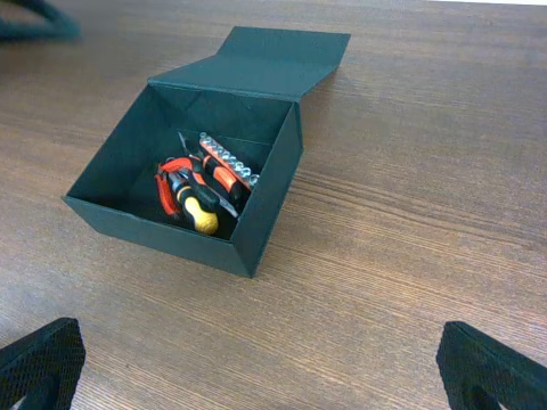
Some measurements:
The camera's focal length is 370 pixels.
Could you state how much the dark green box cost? The price of the box cannot be determined from the photo.
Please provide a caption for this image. An open dark green box holds an assortment of small hand tools.
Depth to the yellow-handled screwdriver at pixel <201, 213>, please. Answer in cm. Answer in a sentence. The distance from the camera to the yellow-handled screwdriver at pixel <201, 213> is 39.8 cm.
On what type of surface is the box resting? A brown wood-grain surface.
